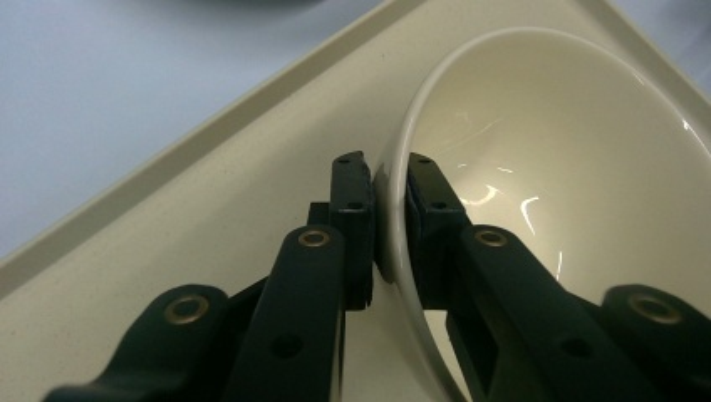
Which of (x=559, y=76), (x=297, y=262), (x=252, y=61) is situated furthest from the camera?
(x=252, y=61)

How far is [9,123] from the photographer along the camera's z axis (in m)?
0.156

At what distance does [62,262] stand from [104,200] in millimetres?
31

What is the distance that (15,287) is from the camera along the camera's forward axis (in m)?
0.138

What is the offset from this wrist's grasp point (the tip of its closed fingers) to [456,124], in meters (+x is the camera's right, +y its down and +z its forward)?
(0.032, -0.023, 0.023)

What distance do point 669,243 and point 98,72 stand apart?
23.6 centimetres

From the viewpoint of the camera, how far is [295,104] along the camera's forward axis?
178 mm

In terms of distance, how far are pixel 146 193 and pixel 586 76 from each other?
168 millimetres

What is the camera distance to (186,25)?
0.181 metres

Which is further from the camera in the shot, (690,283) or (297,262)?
(690,283)

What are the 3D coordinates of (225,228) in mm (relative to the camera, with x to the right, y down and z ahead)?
(-57, 12, 159)

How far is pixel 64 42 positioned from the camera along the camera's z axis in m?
0.168

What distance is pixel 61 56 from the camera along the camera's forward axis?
166 mm

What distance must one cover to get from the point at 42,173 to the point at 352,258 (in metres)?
0.155

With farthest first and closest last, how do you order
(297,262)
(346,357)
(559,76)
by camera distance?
(346,357) → (559,76) → (297,262)

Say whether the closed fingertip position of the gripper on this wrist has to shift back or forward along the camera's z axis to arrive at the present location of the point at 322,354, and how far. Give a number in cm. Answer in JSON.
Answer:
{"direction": "back", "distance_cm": 6.0}

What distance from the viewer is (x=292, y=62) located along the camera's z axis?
16.9 centimetres

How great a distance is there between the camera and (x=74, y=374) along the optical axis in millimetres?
137

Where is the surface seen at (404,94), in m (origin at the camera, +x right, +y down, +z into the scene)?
(0.026, -0.056, 0.191)

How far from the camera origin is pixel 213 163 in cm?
16.4

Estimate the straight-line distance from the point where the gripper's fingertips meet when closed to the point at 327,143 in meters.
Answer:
0.075

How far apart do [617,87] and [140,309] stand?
188mm

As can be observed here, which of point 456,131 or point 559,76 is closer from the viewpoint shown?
point 559,76

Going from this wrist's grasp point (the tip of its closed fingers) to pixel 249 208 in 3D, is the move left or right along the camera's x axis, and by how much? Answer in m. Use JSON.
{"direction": "left", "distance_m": 0.052}

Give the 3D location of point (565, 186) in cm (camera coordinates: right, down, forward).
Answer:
(7.8, -0.5, 13.5)

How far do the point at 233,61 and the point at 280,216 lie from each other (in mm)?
84

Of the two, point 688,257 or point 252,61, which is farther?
point 252,61
